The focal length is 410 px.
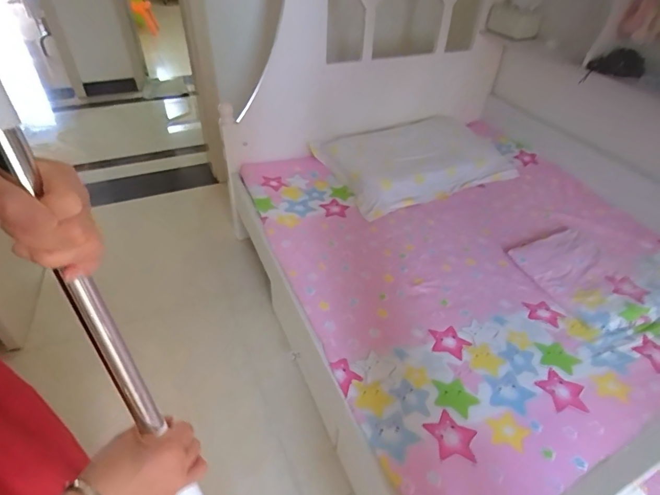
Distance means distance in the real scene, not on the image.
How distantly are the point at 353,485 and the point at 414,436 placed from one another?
0.321 m

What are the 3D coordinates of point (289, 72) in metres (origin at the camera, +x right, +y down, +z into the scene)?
(-0.155, -0.674, 1.579)

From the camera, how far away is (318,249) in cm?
123.3

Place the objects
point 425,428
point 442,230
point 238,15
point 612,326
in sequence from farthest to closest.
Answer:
point 238,15
point 442,230
point 612,326
point 425,428

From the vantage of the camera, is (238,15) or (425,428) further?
(238,15)

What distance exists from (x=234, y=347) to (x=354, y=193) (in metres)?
0.685

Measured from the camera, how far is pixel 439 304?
1.083 metres

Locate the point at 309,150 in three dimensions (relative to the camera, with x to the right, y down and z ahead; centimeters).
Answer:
(-8.4, -39.6, 168.4)

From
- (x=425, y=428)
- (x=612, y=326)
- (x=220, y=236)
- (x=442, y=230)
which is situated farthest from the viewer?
(x=220, y=236)

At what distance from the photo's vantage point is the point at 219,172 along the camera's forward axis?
2.116 m

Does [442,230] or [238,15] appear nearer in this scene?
[442,230]

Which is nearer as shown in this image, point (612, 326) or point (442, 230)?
point (612, 326)

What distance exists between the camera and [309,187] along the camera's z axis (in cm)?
151.0

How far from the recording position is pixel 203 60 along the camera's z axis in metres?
1.734

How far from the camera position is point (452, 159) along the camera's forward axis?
1.545 meters

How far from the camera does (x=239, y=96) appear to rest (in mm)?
1614

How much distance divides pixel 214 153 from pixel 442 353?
63.22 inches

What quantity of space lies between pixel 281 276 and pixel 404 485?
629mm

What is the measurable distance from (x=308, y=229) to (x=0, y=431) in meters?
0.949

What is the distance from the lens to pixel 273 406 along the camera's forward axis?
1.222m

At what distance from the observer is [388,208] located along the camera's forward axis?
1.431m

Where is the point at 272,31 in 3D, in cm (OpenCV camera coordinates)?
(-20.6, -77.7, 147.7)

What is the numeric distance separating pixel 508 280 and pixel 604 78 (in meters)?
0.710
